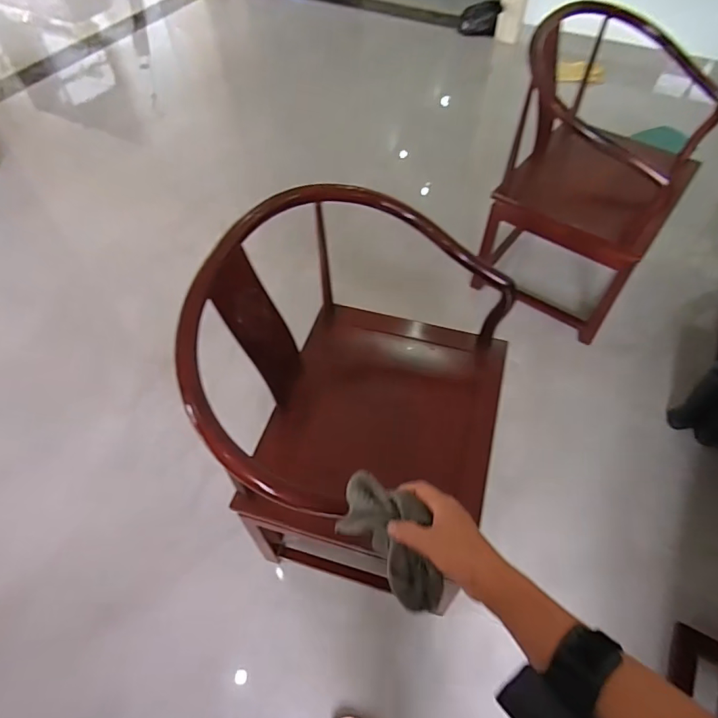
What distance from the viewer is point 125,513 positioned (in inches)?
54.71

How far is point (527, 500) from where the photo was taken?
4.931 feet

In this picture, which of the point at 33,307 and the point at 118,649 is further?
the point at 33,307

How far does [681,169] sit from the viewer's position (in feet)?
5.61

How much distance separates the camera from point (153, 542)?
1366 mm

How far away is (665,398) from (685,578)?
1.866ft

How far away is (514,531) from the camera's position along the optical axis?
4.955 ft

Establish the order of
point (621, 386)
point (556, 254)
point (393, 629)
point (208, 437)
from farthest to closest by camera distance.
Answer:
point (556, 254) > point (621, 386) > point (393, 629) > point (208, 437)

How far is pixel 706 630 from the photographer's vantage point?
1.19m

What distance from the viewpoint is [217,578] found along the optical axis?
1309 millimetres

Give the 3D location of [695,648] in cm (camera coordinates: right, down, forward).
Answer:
(84.4, 72.7, 120.2)

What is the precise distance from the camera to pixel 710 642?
1.17 m

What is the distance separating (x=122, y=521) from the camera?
138.4 centimetres

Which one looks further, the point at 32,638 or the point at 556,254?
the point at 556,254

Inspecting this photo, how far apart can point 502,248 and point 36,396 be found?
181.5 centimetres

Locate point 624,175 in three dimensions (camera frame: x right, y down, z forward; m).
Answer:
(0.754, -0.519, 1.358)

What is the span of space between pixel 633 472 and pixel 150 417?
1.60m

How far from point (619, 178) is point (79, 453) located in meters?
1.81

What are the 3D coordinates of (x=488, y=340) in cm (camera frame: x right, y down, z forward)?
(32.2, -4.7, 119.5)

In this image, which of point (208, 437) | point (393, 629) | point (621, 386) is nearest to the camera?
point (208, 437)

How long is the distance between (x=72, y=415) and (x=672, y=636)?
6.081ft

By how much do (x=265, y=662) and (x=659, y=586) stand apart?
1.10m

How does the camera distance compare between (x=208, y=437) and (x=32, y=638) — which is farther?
(x=32, y=638)
